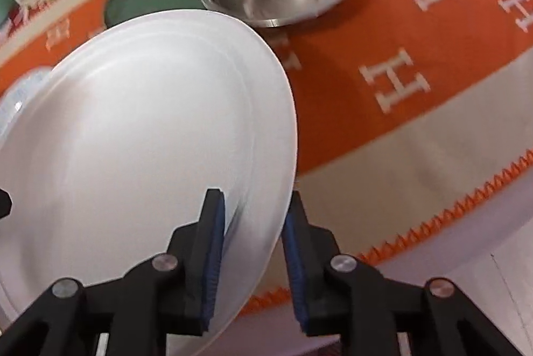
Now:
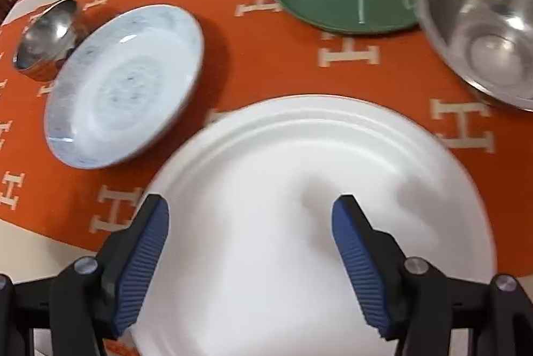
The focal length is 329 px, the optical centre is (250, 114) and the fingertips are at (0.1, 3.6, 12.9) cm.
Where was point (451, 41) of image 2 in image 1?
[242, 6]
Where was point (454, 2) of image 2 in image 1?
out of view
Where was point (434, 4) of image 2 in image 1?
out of view
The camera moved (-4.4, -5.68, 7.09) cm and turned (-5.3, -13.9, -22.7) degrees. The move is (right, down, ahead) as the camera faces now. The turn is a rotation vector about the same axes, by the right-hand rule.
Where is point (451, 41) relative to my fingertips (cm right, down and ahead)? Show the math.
Match in image 1: (242, 6)
Lens distortion: too large to triangulate
Depth ≈ 21.6 cm
Right of the camera ≈ 15.6 cm
Down from the camera ≈ -5.6 cm
From the fingertips = (right, down, depth) - fingertips = (15.6, -5.6, 21.6) - (0.1, 3.6, 12.9) = (15.5, -9.2, 8.7) cm
Between the fingers? no
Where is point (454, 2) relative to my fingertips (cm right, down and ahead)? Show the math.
Match in image 1: out of view, so can't triangulate
Depth ≈ 21.5 cm
Right of the camera ≈ 16.3 cm
Down from the camera ≈ -8.9 cm
From the fingertips = (right, down, depth) - fingertips = (16.3, -8.9, 21.5) - (0.1, 3.6, 12.9) = (16.2, -12.5, 8.6) cm
Between the fingers? no
